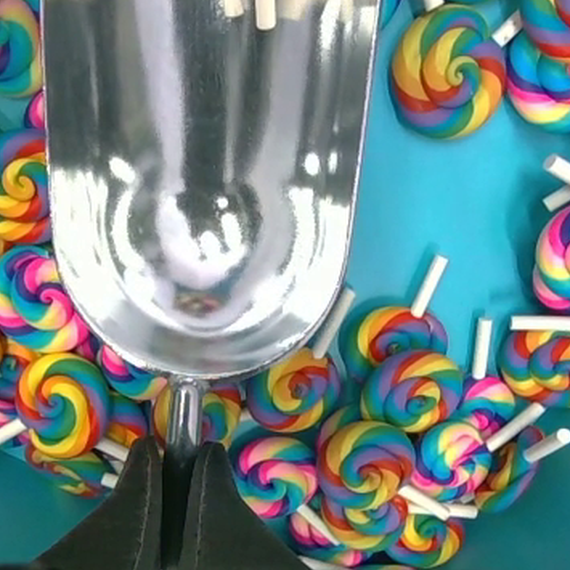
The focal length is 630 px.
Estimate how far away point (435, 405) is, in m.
0.155
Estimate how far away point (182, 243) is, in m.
0.118
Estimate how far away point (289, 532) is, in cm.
16.8
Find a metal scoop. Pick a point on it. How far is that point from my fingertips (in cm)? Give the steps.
Where the fingertips would meet: pixel (184, 457), depth ≈ 14.9 cm
Metal scoop: pixel (207, 130), depth ≈ 10.9 cm
Forward = object depth - fingertip depth = 10.9 - 14.9 = -4.0 cm
Right of the fingertips ≈ 0.6 cm
Down from the fingertips ≈ -6.2 cm
Straight-line distance = sqrt(forward^2 + right^2 + down^2) = sqrt((-4.0)^2 + 0.6^2 + (-6.2)^2) = 7.4 cm
